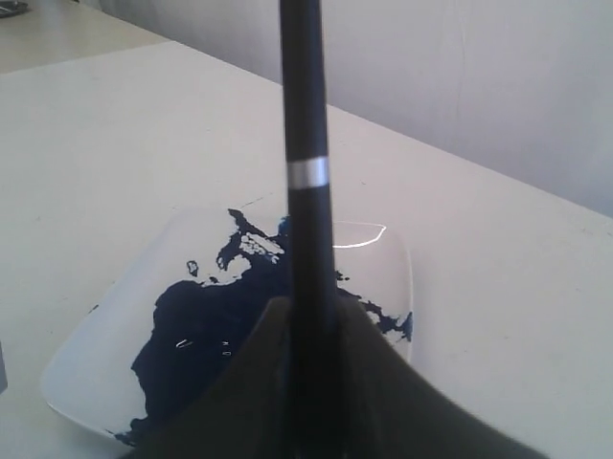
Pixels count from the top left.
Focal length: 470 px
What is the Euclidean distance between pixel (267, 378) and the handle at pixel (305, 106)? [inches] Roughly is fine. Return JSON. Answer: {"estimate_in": 2}
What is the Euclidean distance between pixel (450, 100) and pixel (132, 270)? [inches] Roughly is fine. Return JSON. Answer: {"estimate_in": 18}
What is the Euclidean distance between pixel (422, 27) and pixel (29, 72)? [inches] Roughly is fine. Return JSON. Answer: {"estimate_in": 30}
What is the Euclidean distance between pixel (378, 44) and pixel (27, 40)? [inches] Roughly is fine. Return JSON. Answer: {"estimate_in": 36}
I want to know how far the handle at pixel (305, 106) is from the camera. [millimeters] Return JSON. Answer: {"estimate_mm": 98}
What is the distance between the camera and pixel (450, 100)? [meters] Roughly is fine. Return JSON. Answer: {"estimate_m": 0.64}
